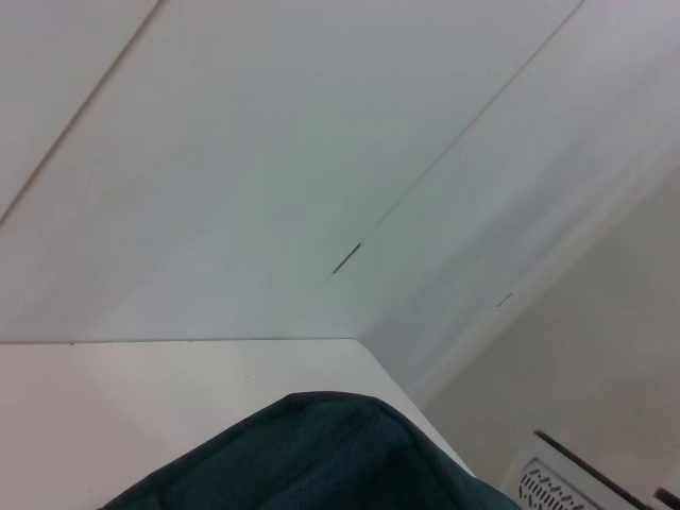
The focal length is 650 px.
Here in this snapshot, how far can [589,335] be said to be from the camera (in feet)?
5.07

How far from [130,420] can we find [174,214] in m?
0.15

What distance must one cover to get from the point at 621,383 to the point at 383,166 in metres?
1.19

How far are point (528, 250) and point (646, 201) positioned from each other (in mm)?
540

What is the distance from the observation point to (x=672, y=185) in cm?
151.1

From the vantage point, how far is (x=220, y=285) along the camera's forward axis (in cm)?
55.7

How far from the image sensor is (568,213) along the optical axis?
115.0 cm

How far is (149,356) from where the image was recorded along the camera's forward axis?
540 mm

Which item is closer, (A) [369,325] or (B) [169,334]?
(B) [169,334]

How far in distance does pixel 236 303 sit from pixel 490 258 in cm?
56.6

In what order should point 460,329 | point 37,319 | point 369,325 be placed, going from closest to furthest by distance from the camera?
point 37,319 → point 369,325 → point 460,329

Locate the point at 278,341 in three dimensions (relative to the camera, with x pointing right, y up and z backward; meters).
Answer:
(-0.062, -0.095, -0.735)

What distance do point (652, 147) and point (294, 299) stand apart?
2.697ft

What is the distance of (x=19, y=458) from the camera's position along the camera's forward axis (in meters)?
0.38

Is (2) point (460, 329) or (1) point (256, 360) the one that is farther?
(2) point (460, 329)

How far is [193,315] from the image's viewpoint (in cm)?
56.8

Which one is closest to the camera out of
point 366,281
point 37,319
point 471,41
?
point 37,319

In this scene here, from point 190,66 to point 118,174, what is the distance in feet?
0.26

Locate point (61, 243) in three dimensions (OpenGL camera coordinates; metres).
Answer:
(-0.165, 0.009, -0.395)

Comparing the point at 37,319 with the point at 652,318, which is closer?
the point at 37,319

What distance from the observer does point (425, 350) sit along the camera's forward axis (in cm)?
124.2

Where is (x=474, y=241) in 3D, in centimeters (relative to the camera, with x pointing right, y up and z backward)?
(20.2, 2.4, -92.6)

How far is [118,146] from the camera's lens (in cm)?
36.4
